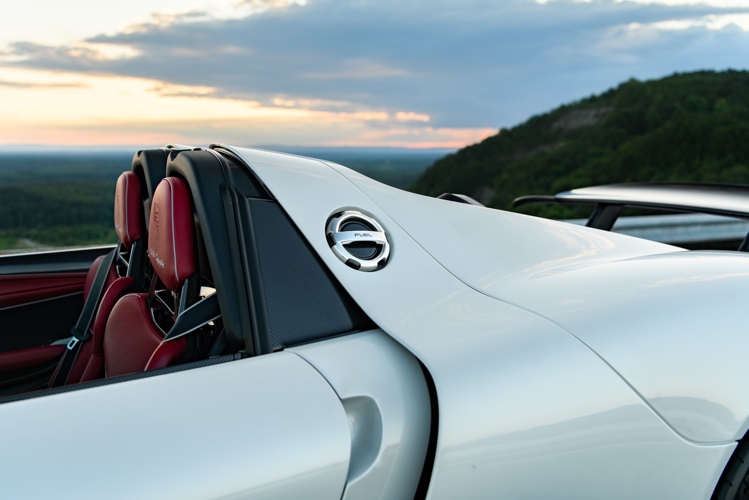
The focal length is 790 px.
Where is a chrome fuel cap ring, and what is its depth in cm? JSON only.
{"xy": [358, 240], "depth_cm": 174.5}
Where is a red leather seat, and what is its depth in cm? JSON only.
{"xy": [114, 281], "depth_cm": 240.7}
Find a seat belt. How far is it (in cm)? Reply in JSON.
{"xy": [84, 321], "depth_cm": 246.6}
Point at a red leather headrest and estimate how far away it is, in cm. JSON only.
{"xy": [172, 232], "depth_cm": 179.4}
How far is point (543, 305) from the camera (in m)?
1.76
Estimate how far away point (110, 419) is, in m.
1.42
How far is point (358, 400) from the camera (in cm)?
158.9
